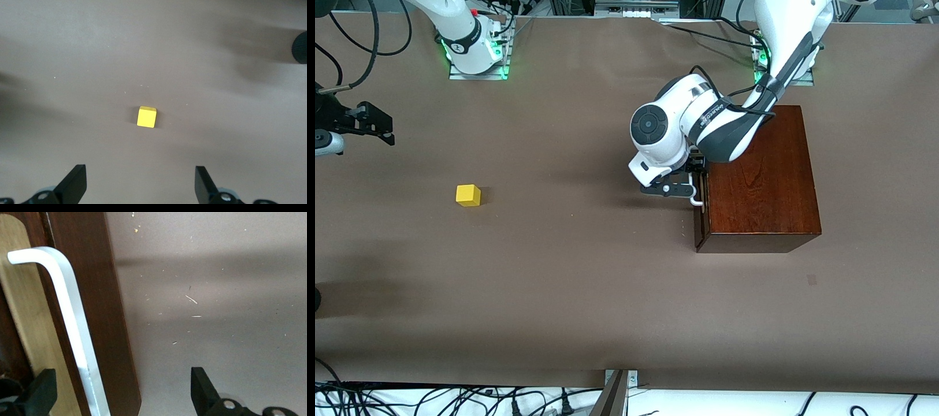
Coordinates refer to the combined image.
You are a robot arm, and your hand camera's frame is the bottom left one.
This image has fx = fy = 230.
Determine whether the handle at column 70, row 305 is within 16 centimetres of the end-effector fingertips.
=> yes
